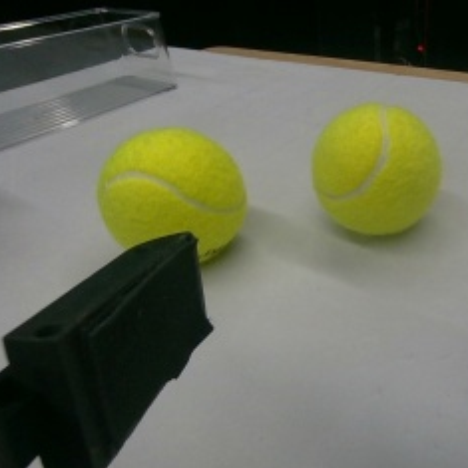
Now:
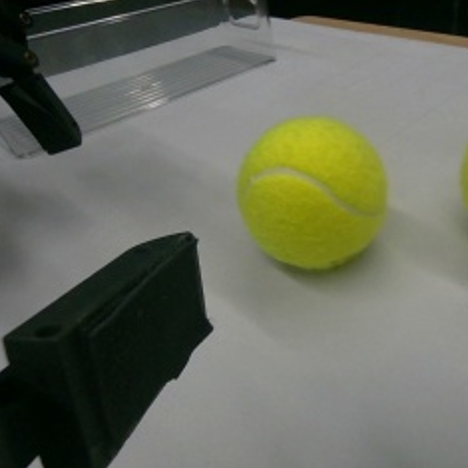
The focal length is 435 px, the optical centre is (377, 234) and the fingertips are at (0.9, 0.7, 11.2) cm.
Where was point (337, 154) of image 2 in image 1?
[184, 157]
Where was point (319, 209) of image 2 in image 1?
[167, 207]
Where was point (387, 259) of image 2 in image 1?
[252, 254]
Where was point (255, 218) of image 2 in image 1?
[112, 219]
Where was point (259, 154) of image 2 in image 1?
[113, 161]
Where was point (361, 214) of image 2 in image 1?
[211, 210]
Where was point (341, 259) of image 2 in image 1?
[204, 255]
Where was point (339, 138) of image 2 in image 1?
[188, 144]
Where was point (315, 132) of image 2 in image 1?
[164, 139]
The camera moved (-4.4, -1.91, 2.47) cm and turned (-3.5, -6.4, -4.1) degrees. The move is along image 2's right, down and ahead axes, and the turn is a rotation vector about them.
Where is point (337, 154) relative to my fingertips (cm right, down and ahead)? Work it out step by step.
Match in image 1: (184, 157)
Lens distortion: small
Corrected for the turn = (184, 157) rotated by (3.5, 6.4, 4.1) degrees = (244, 121)
Disparity in x = 244 - 337 = -93 px
Pixels from centre = 244 - 377 = -133 px
Depth = (focal length × move right - pixels from centre × move ahead) / disparity = (435 × (-4.4) - (-133) × 2.47) / (-93) = (-1914 - (-328.51)) / (-93) = -1585.49 / (-93) = 17.0 cm
Right of the camera = (x - centre x) × depth / focal length = (337 - 377) × 17.0 / 435 = -1.6 cm
Down from the camera = (y - centre y) × depth / focal length = (154 - 234) × 17.0 / 435 = -3.1 cm
Offset = (right, down, depth) - fingertips = (-1.6, -3.1, 17.0) - (0.9, 0.7, 11.2) = (-2.5, -3.8, 5.8) cm
If I closed now, would that point be between the fingertips? no
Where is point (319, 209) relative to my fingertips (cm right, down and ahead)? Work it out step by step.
Match in image 1: (167, 207)
Lens distortion: small
Corrected for the turn = (167, 207) rotated by (3.5, 6.4, 4.1) degrees = (226, 169)
Disparity in x = 226 - 319 = -93 px
Pixels from centre = 226 - 377 = -151 px
Depth = (focal length × move right - pixels from centre × move ahead) / disparity = (435 × (-4.4) - (-151) × 2.47) / (-93) = (-1914 - (-372.97)) / (-93) = -1541.03 / (-93) = 16.6 cm
Right of the camera = (x - centre x) × depth / focal length = (319 - 377) × 16.6 / 435 = -2.2 cm
Down from the camera = (y - centre y) × depth / focal length = (209 - 234) × 16.6 / 435 = -1.0 cm
Offset = (right, down, depth) - fingertips = (-2.2, -1.0, 16.6) - (0.9, 0.7, 11.2) = (-3.1, -1.7, 5.4) cm
If I closed now, would that point be between the fingertips? no
